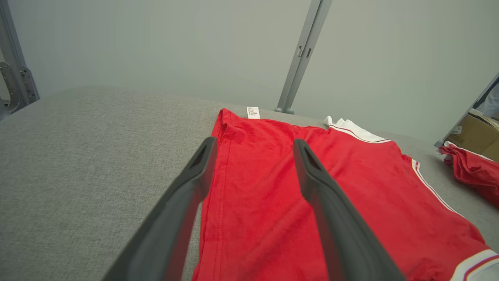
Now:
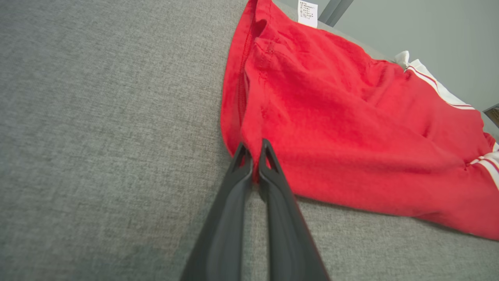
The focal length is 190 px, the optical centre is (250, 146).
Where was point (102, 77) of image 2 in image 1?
[150, 164]
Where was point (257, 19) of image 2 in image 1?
[223, 123]
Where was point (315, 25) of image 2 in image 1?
[258, 117]
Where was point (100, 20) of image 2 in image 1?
[145, 139]
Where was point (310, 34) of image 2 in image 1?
[256, 123]
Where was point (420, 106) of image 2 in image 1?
[338, 148]
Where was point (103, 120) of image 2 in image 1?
[153, 182]
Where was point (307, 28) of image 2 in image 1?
[253, 120]
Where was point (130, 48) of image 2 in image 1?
[161, 150]
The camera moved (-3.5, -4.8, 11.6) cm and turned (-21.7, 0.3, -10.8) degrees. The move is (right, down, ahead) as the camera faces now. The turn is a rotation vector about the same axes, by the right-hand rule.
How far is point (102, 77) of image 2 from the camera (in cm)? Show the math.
Match in image 1: (150, 164)
Lens distortion: small
Without the rotation = (150, 164) rotated by (21.7, -0.3, 10.8) degrees = (148, 70)
Parallax in x = 148 - 102 = 46 px
Pixels from centre = 148 - 250 = -102 px
Depth = (focal length · move right - pixels from centre · move ahead) / parallax = (190 · (-3.5) - (-102) · 11.6) / 46 = (-665 - (-1183.2)) / 46 = 518.2 / 46 = 11.3 cm
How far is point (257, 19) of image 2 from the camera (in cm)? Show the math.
Match in image 1: (223, 123)
Lens distortion: small
Without the rotation = (223, 123) rotated by (21.7, -0.3, 10.8) degrees = (231, 37)
Parallax in x = 231 - 257 = -26 px
Pixels from centre = 231 - 250 = -19 px
Depth = (focal length · move right - pixels from centre · move ahead) / parallax = (190 · (-3.5) - (-19) · 11.6) / (-26) = (-665 - (-220.4)) / (-26) = -444.6 / (-26) = 17.1 cm
